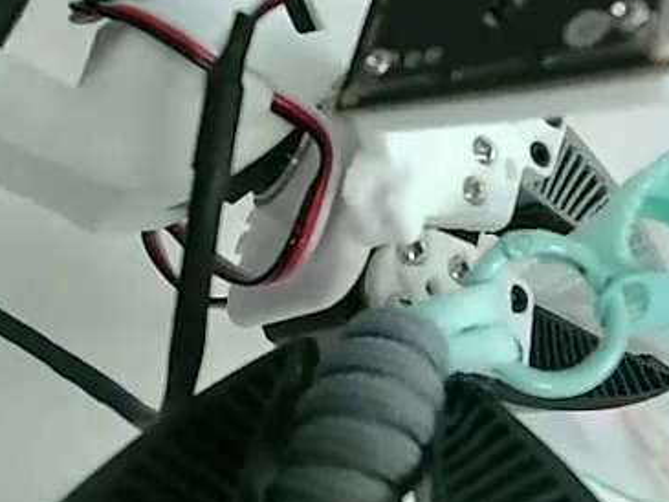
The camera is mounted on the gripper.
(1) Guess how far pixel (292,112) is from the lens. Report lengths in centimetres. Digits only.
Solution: 15.3
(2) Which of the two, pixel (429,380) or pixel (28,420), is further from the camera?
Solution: pixel (28,420)
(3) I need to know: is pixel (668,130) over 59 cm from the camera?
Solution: No.
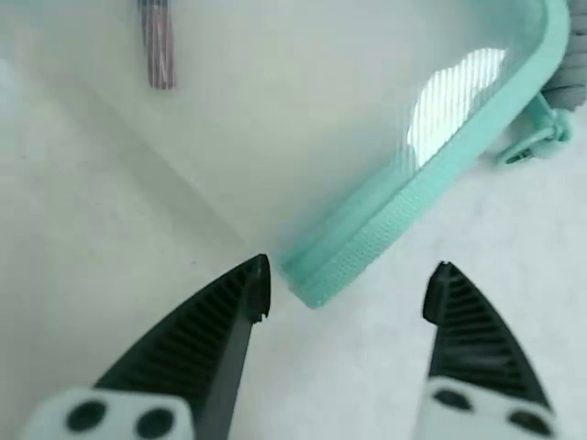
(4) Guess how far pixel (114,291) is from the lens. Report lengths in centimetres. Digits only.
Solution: 16.3
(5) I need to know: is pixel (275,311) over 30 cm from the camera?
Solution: No.
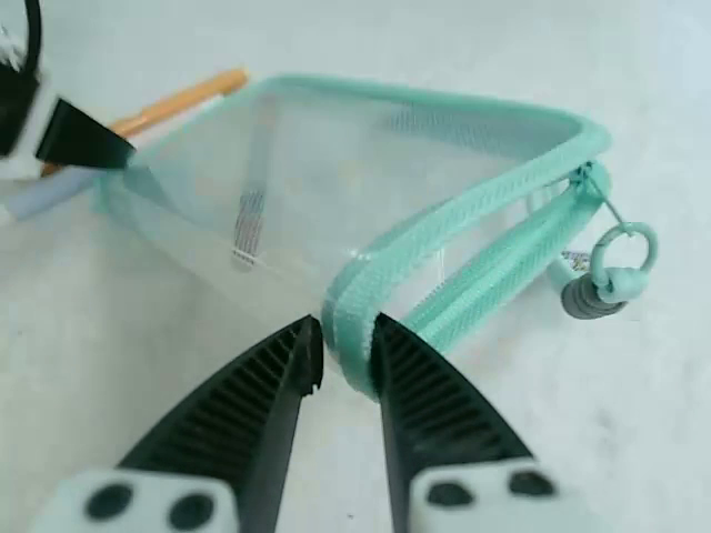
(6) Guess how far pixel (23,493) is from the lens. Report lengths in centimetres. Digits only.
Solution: 21.6
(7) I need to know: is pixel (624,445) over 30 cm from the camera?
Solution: No.
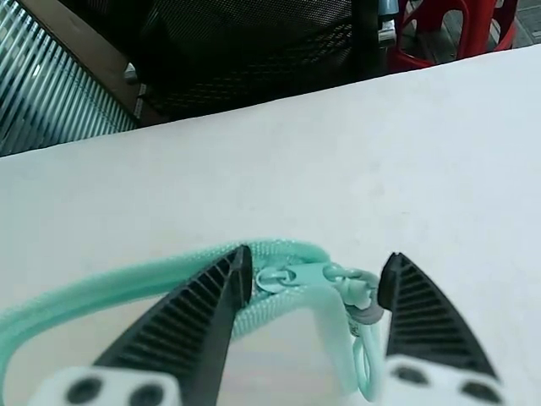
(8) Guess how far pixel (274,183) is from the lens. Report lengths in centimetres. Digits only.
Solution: 34.4
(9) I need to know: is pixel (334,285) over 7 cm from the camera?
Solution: Yes.
